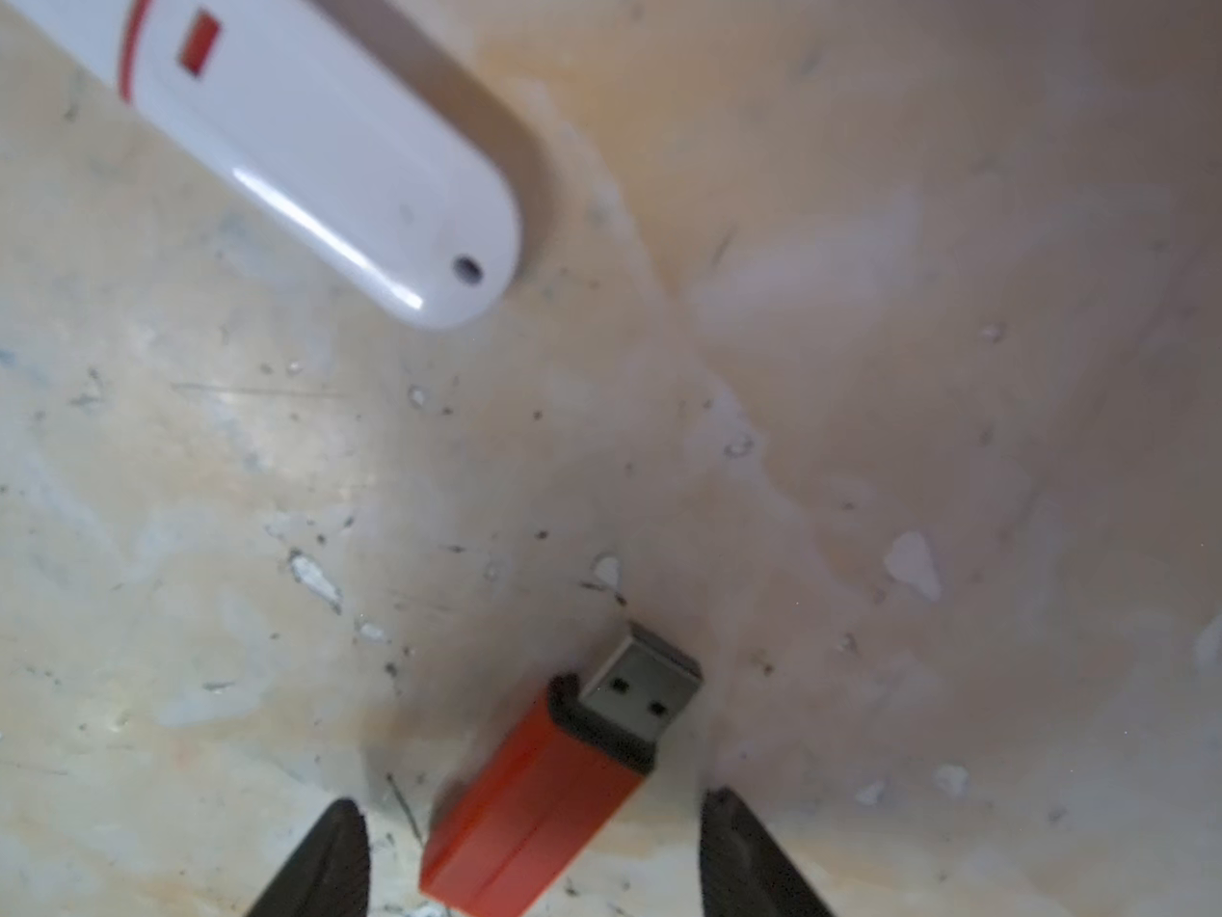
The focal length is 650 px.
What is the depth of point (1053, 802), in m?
0.097
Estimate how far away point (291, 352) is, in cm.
7.8
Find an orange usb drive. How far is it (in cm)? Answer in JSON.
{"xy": [575, 759], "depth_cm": 8.8}
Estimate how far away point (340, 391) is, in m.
0.079
